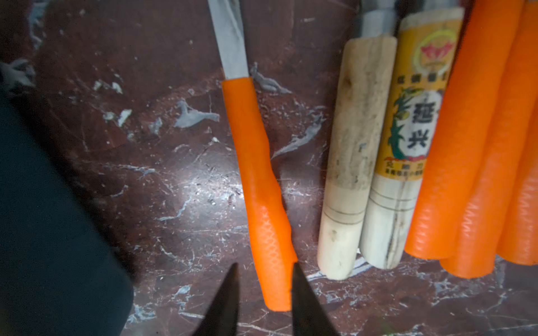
What's the minimum gripper opening that fits around the orange-handled sickle @ (269,229) in centimetres? Tell me briefly. About 2.1 cm across.
What's the overall length of the orange-handled sickle @ (269,229) in centimetres? Tell me briefly. I make the orange-handled sickle @ (269,229) about 13.3 cm.
